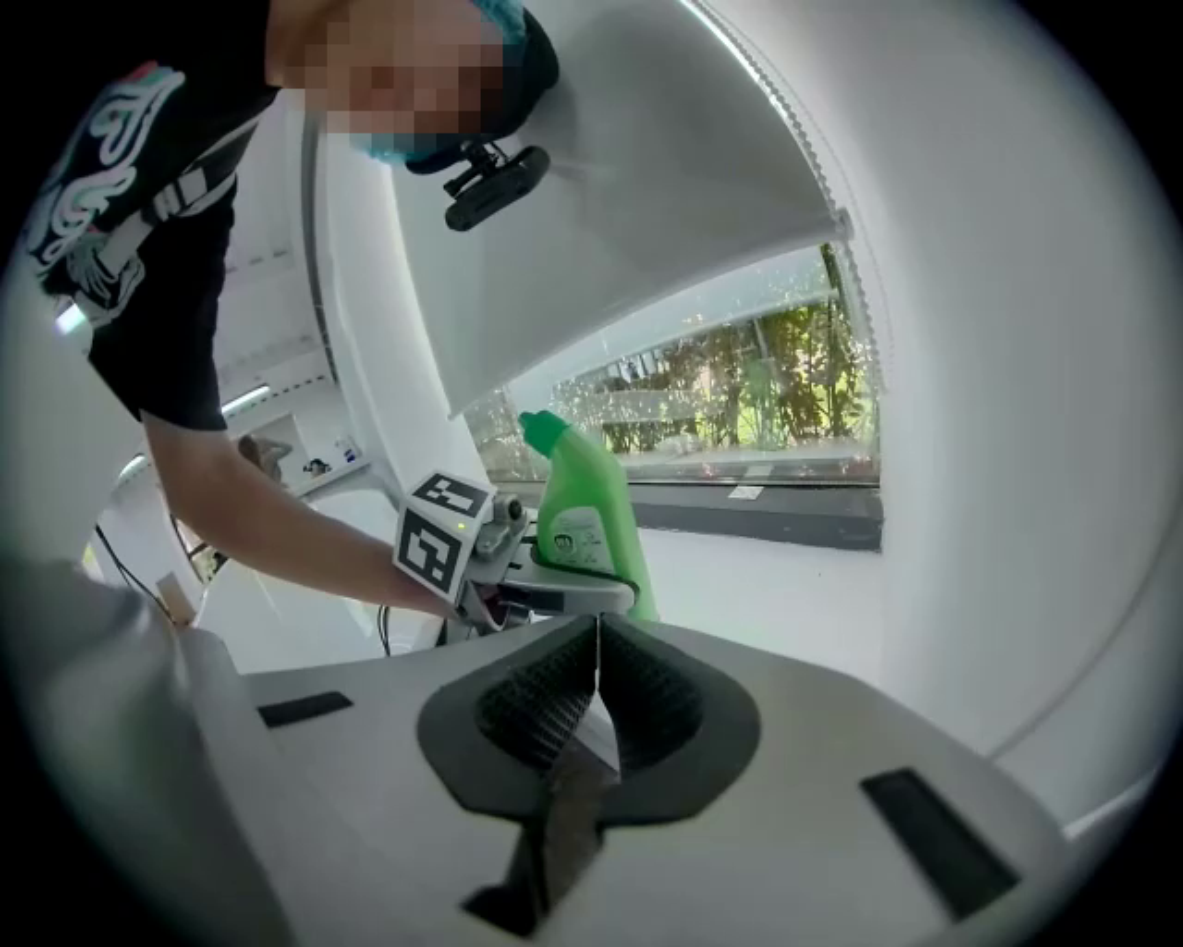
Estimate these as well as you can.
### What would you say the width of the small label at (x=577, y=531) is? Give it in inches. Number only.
1.6

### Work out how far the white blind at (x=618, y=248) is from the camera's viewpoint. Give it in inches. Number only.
8.7

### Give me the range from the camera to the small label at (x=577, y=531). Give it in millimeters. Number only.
203

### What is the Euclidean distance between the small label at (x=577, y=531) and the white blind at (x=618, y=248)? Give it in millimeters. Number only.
259

